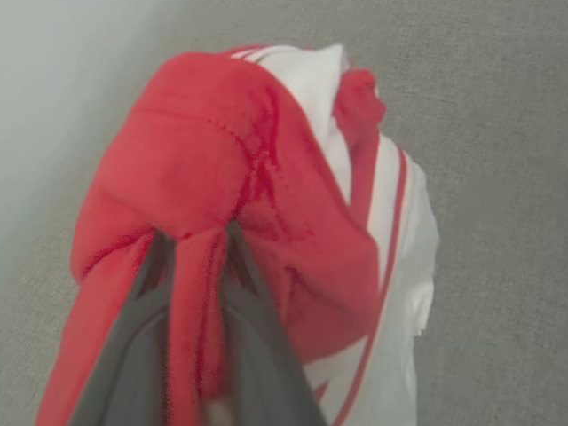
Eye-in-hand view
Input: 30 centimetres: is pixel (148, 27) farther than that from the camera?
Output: yes
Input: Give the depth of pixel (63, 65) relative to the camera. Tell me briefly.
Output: Maybe 44.9 centimetres.
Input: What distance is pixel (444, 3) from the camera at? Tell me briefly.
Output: Close to 35.1 centimetres.
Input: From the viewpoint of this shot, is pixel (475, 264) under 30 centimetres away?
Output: yes
